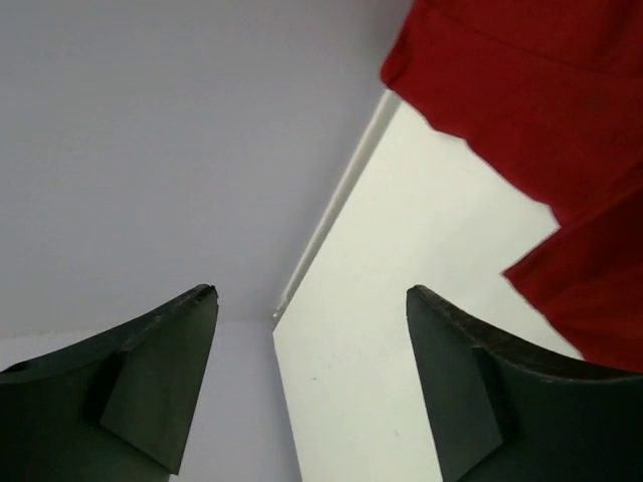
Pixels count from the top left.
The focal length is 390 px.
In camera coordinates, point (177, 111) has a depth of 0.361 meters.
Relative to the camera, point (487, 462) sits at a depth of 0.076 meters.
The Euclidean distance from point (136, 86) to point (99, 254) measures 0.244 meters.
The distance from the camera to point (344, 139) minus the distance to point (136, 86) comes out to 0.105 meters.
